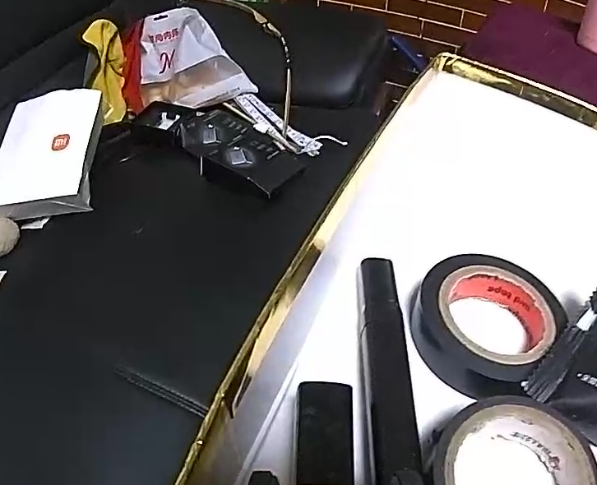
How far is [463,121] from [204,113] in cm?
79.6

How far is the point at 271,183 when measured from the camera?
0.79 m

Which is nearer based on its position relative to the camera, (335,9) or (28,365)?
(28,365)

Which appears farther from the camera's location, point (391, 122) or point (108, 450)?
point (108, 450)

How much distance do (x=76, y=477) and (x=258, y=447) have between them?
45.1 cm

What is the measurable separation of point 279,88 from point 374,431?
0.98 meters

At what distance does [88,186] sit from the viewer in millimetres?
784

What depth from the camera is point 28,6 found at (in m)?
0.83

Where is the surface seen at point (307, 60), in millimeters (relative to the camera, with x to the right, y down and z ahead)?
(15, -408, 1074)

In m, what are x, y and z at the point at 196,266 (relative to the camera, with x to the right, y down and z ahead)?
(-0.143, 0.031, 0.698)

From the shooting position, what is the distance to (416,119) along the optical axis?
261 mm

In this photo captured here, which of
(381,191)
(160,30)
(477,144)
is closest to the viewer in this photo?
(381,191)

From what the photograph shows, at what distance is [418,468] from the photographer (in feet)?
0.42

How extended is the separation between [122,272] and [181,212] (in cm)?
14.4

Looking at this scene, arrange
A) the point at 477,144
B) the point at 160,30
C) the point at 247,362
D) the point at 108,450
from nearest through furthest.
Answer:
the point at 247,362, the point at 477,144, the point at 108,450, the point at 160,30

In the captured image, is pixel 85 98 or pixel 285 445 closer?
pixel 285 445

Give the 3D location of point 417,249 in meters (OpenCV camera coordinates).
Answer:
(0.048, 0.002, 0.202)

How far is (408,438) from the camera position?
0.14m

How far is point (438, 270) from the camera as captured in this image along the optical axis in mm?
187

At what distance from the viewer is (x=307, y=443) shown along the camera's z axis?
5.16 inches

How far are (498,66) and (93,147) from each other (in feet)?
2.12

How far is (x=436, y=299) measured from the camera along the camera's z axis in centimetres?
17.6
